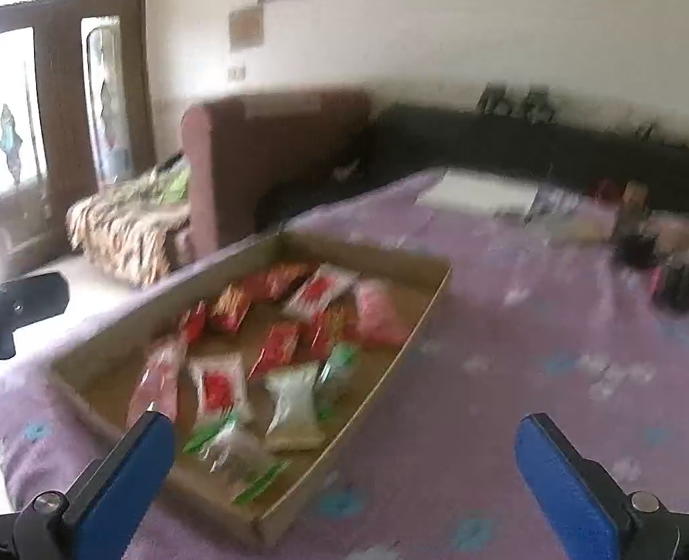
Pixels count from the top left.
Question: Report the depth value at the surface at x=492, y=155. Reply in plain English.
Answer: Its depth is about 152cm.

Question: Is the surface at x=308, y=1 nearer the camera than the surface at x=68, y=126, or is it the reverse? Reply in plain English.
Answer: Going with the surface at x=308, y=1.

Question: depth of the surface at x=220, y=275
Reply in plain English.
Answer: The surface at x=220, y=275 sits about 39cm away.

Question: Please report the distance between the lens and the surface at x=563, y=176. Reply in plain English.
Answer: Depth: 138cm.

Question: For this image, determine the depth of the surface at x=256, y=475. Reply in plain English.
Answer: Somewhere near 20cm.

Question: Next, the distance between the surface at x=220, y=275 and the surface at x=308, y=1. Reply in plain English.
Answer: approx 221cm

